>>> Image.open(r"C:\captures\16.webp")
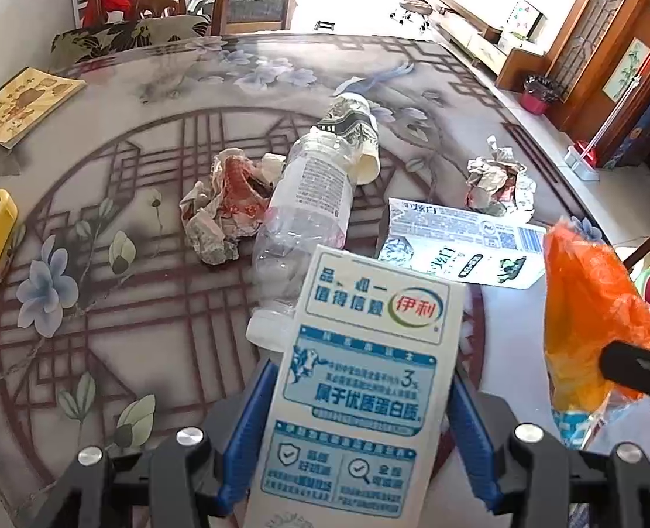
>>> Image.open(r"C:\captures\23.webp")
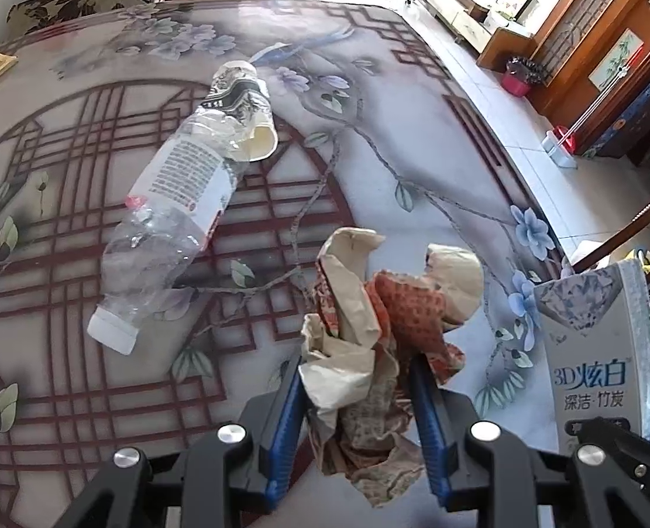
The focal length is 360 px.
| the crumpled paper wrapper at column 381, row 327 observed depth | 100 millimetres |
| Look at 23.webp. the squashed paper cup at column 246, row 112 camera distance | 250 millimetres |
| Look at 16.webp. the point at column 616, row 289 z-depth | 125 millimetres |
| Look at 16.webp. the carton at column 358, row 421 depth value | 94 millimetres |
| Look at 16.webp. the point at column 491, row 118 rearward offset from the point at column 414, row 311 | 347 millimetres |
